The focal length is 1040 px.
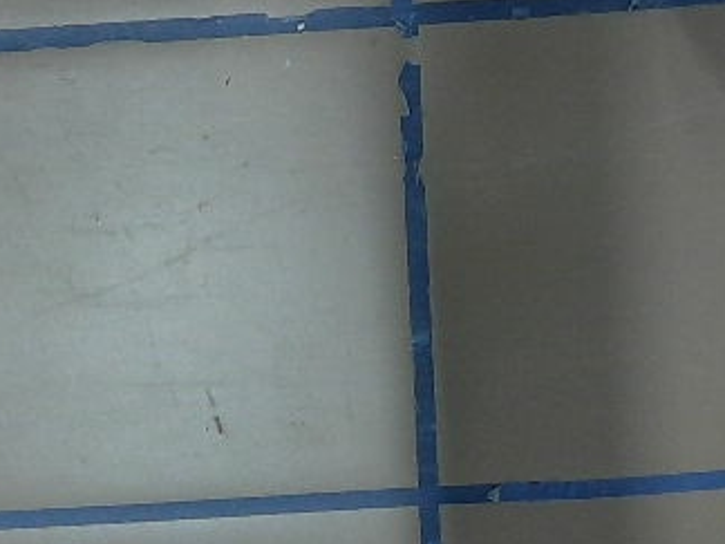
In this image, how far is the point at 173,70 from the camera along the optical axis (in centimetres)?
47.5

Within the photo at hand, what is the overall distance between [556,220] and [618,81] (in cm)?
7.1

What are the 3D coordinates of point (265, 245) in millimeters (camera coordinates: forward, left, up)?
(498, 47, 13)

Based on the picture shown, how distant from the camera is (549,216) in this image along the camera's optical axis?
1.634 ft

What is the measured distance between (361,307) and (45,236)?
156 millimetres

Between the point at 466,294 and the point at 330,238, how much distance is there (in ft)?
0.23

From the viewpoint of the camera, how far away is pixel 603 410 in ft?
1.72

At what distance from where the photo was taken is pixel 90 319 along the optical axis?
0.51m

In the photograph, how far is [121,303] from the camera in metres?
0.50

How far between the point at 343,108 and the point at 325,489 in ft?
0.63

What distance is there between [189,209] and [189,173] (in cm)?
1.7

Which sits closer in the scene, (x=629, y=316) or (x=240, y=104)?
(x=240, y=104)

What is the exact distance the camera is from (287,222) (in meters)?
0.50

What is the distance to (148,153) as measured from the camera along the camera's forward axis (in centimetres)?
48.5

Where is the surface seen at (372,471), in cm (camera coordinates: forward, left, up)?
(53.0, -0.5, -10.0)

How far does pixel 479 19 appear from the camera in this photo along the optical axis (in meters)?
0.47

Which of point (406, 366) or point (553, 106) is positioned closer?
point (553, 106)

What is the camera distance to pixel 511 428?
0.53 meters

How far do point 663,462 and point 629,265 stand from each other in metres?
0.10

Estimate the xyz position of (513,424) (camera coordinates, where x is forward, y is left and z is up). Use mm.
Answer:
(525, -75, -75)
